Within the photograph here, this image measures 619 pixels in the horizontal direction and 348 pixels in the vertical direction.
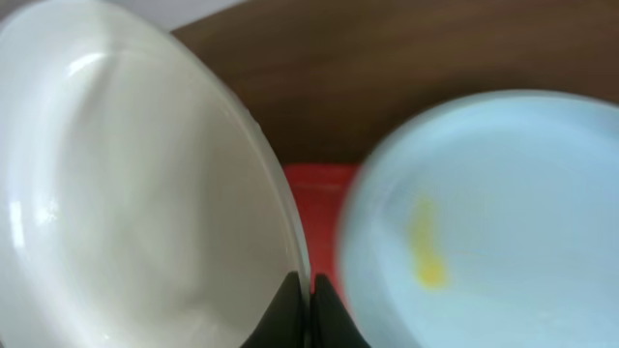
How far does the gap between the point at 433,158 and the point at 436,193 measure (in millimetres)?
24

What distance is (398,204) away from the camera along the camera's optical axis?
21.6 centimetres

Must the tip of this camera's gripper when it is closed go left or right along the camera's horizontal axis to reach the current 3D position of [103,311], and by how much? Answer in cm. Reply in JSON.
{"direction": "left", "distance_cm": 9.5}

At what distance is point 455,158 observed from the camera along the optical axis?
0.201 m

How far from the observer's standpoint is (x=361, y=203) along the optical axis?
0.714 ft

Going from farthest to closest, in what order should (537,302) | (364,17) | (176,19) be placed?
1. (176,19)
2. (364,17)
3. (537,302)

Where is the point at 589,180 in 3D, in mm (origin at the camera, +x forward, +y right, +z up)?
(165, 150, -4)

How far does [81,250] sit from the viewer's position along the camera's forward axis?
14.5 cm

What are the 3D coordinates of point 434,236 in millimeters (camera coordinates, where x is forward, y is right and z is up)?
(204, 84, -41)

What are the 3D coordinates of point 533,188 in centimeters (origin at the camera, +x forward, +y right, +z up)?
(17.9, 13.0, -0.9)

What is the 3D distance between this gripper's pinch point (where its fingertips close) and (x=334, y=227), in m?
0.161

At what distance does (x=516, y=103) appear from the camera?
17.5 centimetres

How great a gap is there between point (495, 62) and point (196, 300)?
0.246 m

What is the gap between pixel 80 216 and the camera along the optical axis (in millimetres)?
143

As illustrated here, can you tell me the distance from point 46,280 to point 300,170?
18.1 cm

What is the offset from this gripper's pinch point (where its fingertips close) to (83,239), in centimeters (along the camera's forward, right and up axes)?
(4.9, -10.3, 0.4)

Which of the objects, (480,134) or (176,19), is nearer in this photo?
(480,134)

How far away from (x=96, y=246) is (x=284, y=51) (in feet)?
0.894

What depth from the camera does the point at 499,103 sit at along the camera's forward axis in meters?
0.179

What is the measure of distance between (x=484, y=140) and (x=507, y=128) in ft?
0.046

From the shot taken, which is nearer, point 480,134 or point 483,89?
point 480,134

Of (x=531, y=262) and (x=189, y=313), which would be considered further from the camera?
(x=531, y=262)

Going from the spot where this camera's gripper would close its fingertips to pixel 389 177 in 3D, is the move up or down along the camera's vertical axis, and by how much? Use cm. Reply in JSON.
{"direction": "up", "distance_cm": 3.2}

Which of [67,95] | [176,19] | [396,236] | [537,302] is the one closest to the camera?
[67,95]

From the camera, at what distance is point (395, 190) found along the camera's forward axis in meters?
0.216

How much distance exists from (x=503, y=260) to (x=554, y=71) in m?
0.129

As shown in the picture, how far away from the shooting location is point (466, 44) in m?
0.240
